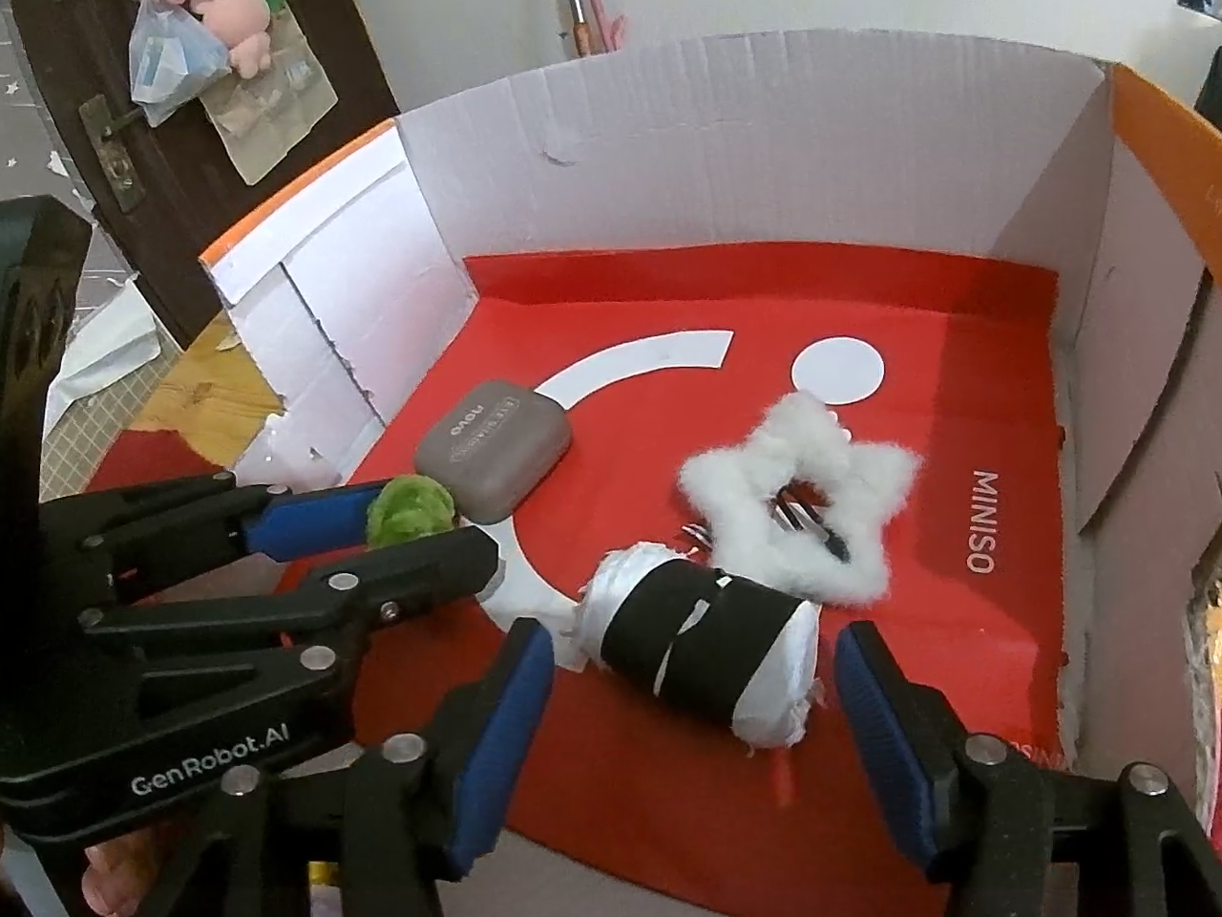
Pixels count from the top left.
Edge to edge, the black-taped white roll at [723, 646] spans 31 millimeters.
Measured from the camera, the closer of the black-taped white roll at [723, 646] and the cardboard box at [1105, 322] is the black-taped white roll.
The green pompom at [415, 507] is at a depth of 153 millimeters.
